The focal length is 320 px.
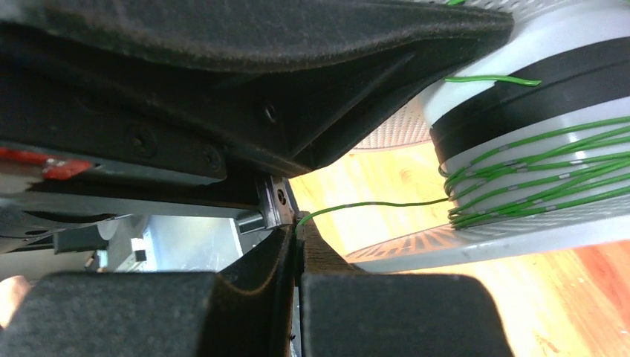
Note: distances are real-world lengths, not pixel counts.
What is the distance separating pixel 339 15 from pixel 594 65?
3.40 inches

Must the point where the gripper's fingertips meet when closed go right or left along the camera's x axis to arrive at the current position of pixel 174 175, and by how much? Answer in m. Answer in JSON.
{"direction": "left", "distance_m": 0.020}

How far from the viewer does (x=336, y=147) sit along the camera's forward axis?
0.116 meters

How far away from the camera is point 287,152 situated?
0.317 feet

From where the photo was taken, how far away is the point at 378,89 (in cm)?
10.6

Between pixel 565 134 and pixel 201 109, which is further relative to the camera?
pixel 565 134

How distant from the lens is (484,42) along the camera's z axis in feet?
0.319

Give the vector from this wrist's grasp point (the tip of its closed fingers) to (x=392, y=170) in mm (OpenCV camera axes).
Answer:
(98, -26, 215)

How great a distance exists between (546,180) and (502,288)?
230 millimetres

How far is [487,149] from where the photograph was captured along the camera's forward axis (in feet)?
0.370

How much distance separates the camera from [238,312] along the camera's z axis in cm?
4.3

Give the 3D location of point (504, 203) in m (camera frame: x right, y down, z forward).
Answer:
(0.066, 0.009, 0.109)

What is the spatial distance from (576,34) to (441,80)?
41 millimetres

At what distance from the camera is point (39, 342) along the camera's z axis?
2.9cm

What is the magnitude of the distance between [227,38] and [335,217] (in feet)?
1.230

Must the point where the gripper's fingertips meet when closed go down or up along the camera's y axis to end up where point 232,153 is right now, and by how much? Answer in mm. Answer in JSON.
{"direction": "up", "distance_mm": 25}

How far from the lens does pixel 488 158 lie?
4.44 inches

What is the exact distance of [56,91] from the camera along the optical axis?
42 millimetres

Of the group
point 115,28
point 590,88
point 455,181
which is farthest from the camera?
point 455,181

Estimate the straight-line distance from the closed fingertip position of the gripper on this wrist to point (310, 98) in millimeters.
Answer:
69

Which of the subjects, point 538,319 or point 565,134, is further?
point 538,319

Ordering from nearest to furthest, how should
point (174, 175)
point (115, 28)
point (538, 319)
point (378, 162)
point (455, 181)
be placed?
1. point (115, 28)
2. point (174, 175)
3. point (455, 181)
4. point (538, 319)
5. point (378, 162)

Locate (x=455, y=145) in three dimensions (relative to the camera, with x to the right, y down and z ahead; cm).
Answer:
(5.5, -1.2, 12.3)

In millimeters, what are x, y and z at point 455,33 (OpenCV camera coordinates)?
(39, -39, 86)

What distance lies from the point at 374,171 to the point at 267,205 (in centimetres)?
28.6

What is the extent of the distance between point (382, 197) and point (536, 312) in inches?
6.86
